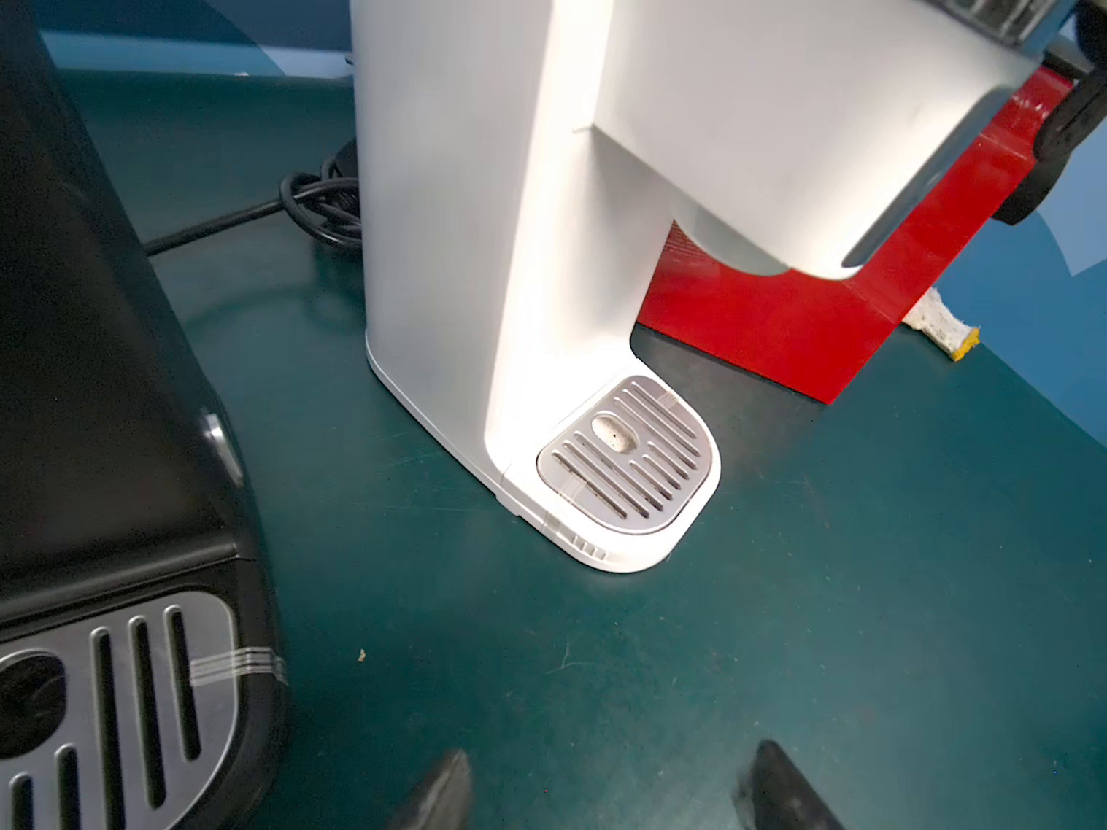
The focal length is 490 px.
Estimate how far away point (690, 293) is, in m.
0.311
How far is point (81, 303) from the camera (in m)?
0.113
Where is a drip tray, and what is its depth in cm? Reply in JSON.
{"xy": [630, 457], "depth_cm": 24.3}
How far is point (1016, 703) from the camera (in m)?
0.264
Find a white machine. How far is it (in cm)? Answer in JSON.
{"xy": [557, 125], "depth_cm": 13.7}
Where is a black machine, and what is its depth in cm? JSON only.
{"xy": [104, 694], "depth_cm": 14.4}
